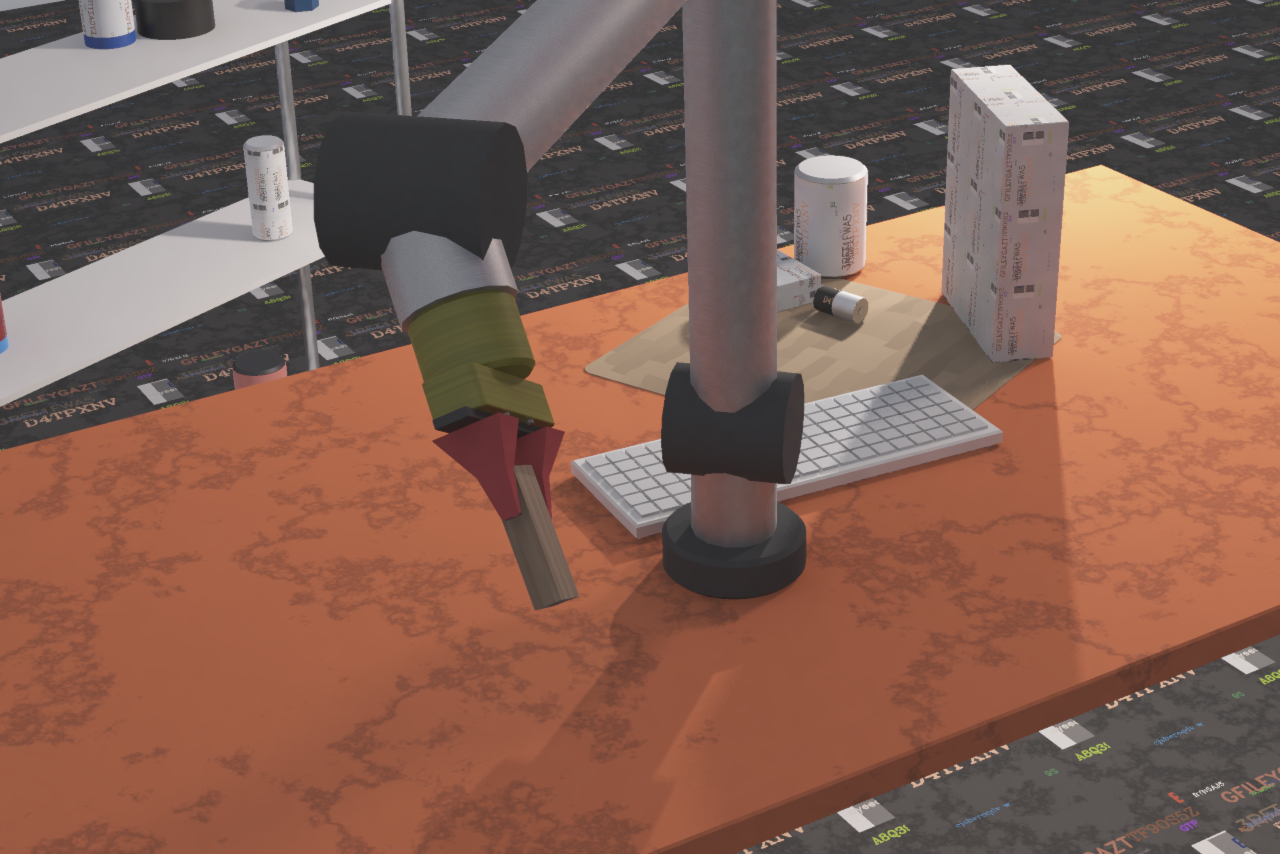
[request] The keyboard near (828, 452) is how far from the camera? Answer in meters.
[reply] The range from the camera to the keyboard near (828, 452) is 1.92 m.
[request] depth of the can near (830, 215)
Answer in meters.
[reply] Relative to the camera, the can near (830, 215) sits at a depth of 2.26 m.
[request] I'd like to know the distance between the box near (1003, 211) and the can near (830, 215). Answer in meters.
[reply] The box near (1003, 211) and the can near (830, 215) sit about 0.26 m from each other.
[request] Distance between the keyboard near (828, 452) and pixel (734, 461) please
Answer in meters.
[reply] The estimated distance from pixel (734, 461) to the keyboard near (828, 452) is 0.24 m.
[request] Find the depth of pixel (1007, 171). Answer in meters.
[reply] The range from the camera to pixel (1007, 171) is 2.02 m.
